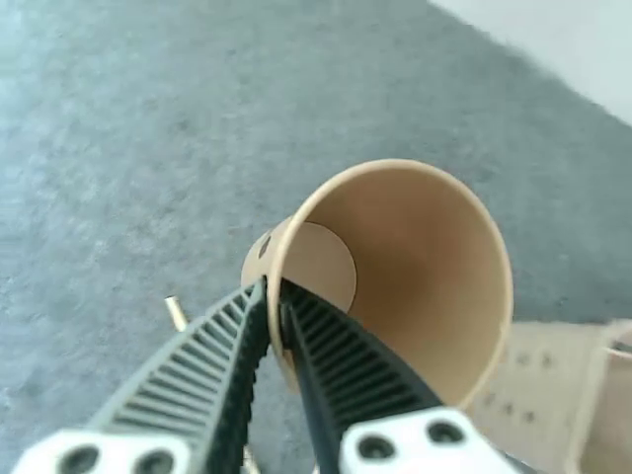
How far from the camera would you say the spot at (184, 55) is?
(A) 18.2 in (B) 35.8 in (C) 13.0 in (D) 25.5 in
(C)
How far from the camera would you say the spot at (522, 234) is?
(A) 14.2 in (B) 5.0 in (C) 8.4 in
(A)
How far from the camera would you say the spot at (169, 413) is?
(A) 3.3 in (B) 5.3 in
(A)
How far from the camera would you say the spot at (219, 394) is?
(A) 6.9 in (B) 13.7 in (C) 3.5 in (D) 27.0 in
(C)
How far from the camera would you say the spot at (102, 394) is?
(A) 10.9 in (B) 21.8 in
(A)
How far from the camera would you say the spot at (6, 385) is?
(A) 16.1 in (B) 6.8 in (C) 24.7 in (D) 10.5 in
(D)
